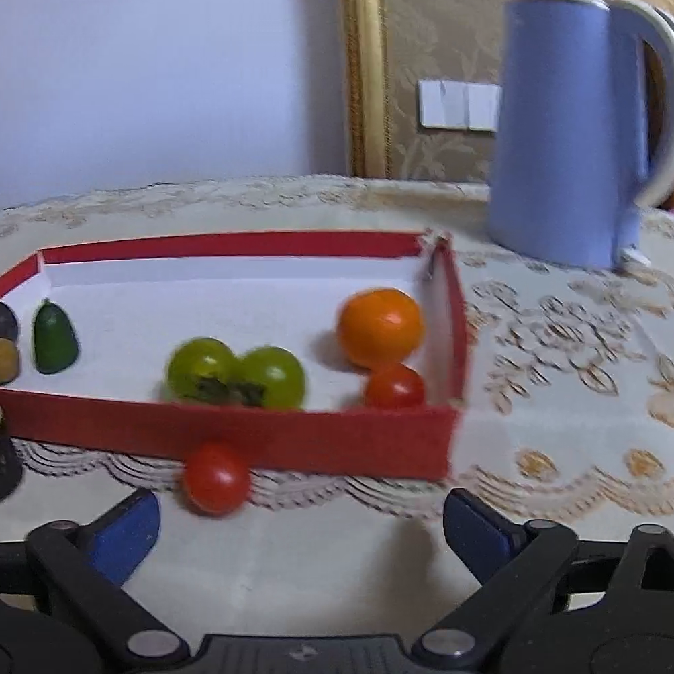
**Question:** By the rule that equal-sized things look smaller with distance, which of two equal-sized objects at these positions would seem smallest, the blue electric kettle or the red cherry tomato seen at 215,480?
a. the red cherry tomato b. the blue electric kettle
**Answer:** b

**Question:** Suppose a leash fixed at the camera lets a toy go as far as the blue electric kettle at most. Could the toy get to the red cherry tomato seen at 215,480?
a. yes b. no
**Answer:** a

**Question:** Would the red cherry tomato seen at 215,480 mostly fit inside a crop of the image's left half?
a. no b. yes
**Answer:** b

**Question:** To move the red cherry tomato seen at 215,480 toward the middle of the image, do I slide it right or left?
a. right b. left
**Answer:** a

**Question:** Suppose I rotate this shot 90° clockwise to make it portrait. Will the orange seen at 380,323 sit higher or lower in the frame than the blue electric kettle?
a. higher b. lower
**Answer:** a

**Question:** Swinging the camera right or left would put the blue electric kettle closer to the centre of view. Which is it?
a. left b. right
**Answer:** b

